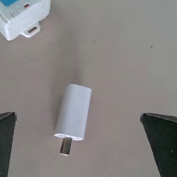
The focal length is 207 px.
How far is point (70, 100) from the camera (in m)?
0.199
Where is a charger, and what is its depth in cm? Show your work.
Location: (74, 111)
Endpoints: (58, 117), (86, 123)
Span in the image = sqrt((86 - 58)^2 + (123 - 117)^2) = 29 px
True span ≈ 2.7 cm
Distance = focal length * true span / span in the image = 207 * 2.7 / 29 = 19.3 cm
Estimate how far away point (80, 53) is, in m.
0.240
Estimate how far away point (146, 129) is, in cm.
10.0
